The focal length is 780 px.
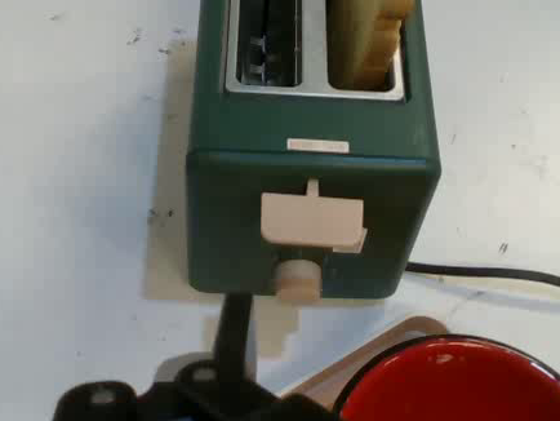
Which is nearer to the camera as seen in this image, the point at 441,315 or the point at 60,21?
the point at 441,315

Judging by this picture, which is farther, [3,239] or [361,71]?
[3,239]

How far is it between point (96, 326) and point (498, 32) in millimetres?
410

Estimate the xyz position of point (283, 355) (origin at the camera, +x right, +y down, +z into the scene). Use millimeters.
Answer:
(2, 93, 503)

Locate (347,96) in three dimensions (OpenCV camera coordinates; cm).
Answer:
(3.5, -5.8, 39.6)

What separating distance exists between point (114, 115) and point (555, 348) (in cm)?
35.6

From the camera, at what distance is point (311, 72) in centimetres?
40.1

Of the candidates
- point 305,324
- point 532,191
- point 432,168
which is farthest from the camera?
point 532,191

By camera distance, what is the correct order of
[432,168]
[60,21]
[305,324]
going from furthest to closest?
[60,21] > [305,324] > [432,168]

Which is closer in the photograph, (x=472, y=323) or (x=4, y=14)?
(x=472, y=323)

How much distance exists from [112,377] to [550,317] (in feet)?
0.941

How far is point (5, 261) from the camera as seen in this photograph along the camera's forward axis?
0.527 meters

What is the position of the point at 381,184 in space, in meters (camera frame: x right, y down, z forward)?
(0.050, -0.013, 0.387)

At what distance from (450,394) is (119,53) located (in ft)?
1.212

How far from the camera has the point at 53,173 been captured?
0.565 m

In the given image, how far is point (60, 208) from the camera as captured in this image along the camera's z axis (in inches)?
21.66

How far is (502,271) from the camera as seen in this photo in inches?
20.89

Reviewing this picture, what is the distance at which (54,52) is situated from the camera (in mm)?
627

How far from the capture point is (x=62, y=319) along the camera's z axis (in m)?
0.508

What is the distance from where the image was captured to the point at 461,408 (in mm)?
464

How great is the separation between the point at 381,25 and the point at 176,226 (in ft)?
0.732

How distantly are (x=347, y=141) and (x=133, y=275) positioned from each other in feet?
0.687

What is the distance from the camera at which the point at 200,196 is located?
40.5cm
